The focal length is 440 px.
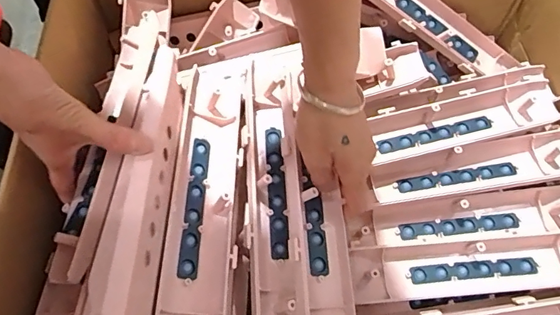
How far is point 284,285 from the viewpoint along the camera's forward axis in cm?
38.4

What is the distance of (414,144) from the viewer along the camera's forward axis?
1.527 ft

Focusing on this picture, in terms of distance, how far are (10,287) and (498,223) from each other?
46.4cm

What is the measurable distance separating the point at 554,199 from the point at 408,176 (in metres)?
0.162

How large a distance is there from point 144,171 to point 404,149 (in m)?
0.269

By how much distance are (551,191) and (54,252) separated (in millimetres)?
500

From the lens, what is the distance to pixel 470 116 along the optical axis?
1.559ft

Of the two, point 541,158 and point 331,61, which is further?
point 541,158

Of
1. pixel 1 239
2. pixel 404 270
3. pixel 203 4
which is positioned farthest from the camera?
pixel 203 4

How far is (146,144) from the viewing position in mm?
342

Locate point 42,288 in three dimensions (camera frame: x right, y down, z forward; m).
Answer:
(-0.208, 0.115, 0.399)

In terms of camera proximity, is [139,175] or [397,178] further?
[397,178]

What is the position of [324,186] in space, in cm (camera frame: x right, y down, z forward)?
(3.8, 2.5, 37.5)

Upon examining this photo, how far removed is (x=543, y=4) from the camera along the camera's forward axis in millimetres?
507

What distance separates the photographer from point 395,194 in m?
0.459

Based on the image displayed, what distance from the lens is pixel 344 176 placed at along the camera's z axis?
1.177ft

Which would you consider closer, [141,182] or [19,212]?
[141,182]

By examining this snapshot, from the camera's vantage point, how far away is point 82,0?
0.492 metres

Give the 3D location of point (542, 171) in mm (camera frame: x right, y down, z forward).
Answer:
(281, 15, 461)

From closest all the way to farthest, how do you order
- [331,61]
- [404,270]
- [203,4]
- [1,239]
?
[331,61]
[1,239]
[404,270]
[203,4]

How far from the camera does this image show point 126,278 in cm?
29.6

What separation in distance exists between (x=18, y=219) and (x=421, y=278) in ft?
1.211

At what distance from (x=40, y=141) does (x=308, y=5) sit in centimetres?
22.4
